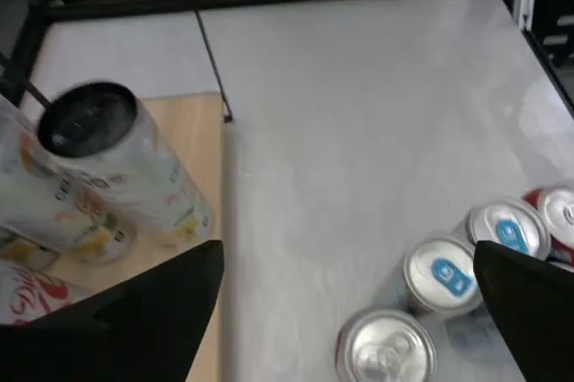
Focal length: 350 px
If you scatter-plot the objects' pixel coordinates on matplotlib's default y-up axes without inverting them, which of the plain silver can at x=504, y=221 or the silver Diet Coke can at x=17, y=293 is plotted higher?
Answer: The silver Diet Coke can.
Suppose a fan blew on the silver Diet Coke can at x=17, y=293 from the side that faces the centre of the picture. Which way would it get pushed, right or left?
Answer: Left.
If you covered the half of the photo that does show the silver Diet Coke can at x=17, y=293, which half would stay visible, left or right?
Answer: Right.
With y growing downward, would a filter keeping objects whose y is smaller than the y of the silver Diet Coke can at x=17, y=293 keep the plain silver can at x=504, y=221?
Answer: Yes.
